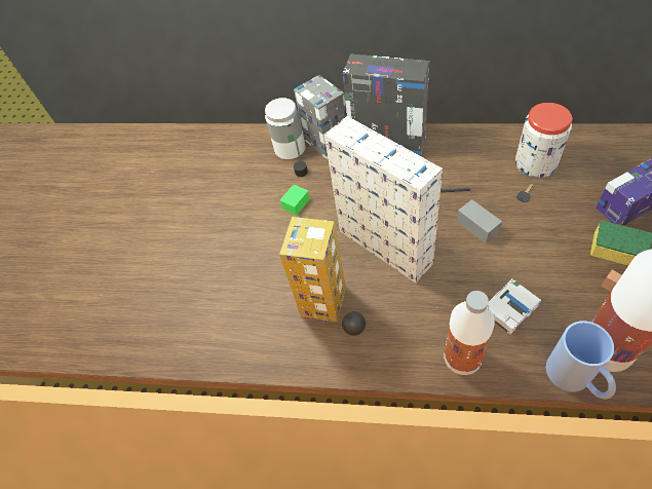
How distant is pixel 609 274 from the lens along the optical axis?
0.89 meters

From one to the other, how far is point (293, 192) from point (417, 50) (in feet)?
1.87

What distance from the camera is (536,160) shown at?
103.5 cm

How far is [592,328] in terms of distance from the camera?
765 mm

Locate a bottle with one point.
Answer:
(468, 334)

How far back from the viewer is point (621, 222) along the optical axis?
0.96m

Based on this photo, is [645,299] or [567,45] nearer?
[645,299]

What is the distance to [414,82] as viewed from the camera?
3.244ft

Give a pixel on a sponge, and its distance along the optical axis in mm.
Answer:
(619,242), 915 mm

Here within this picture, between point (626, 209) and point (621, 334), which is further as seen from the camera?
point (626, 209)

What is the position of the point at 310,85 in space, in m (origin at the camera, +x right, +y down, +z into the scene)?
(-0.032, -0.342, 1.106)

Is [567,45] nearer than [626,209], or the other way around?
[626,209]

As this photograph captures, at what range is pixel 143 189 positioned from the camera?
1193 mm

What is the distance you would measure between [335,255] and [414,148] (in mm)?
409

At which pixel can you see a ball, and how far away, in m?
(353, 323), 0.888 m

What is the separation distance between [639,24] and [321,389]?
1.15m

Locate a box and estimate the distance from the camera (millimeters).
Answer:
[314, 267], 795 millimeters

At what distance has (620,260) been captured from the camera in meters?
0.93

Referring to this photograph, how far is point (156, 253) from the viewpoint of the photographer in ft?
3.55

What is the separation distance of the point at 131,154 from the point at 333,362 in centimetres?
74.1

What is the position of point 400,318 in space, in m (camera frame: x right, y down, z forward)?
(0.137, 0.136, 0.926)
